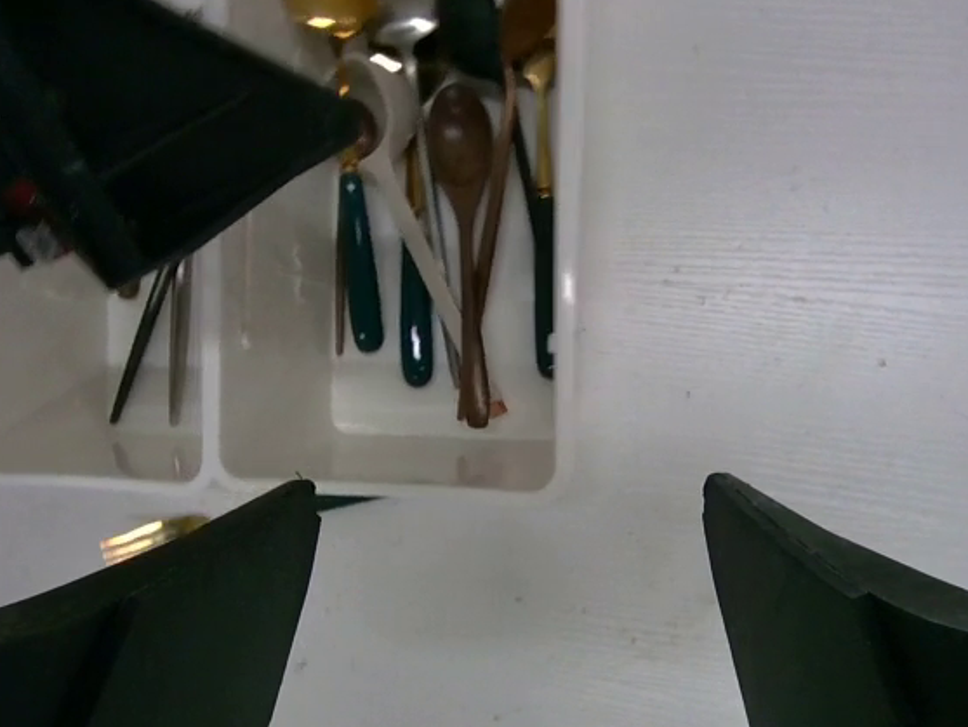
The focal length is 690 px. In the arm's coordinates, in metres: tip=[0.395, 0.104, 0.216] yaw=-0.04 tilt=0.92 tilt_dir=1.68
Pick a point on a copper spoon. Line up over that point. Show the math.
Copper spoon: pixel (457, 127)
Where the gripper would land: (574, 466)
Gap right in the image ≈ -0.060 m
Gap up in the image ≈ 0.152 m
Image right, in the arm's axes = (cos(yaw), sin(yaw)) = (cos(-0.04), sin(-0.04)) = (0.999, -0.040)
Image up, in the arm's axes = (-sin(yaw), cos(yaw)) = (0.040, 0.999)
Move = gap right · image right + gap up · image up = -0.060 · (0.999, -0.040) + 0.152 · (0.040, 0.999) = (-0.054, 0.154) m
Goal = tip + move = (0.395, 0.104) + (-0.054, 0.154) = (0.341, 0.258) m
Length of the move = √((-0.054)² + 0.154²) = 0.163 m
Already lined up (within 0.02 m)? 0.163 ≥ 0.02, so no
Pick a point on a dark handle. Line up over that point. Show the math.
Dark handle: pixel (353, 233)
Where the gripper would land: (574, 466)
Gap right in the image ≈ -0.119 m
Gap up in the image ≈ 0.110 m
Image right, in the arm's axes = (cos(yaw), sin(yaw)) = (cos(-0.04), sin(-0.04)) = (0.999, -0.040)
Image up, in the arm's axes = (-sin(yaw), cos(yaw)) = (0.040, 0.999)
Move = gap right · image right + gap up · image up = -0.119 · (0.999, -0.040) + 0.110 · (0.040, 0.999) = (-0.114, 0.115) m
Goal = tip + move = (0.395, 0.104) + (-0.114, 0.115) = (0.281, 0.219) m
Length of the move = √((-0.114)² + 0.115²) = 0.162 m
Already lined up (within 0.02 m)? 0.162 ≥ 0.02, so no
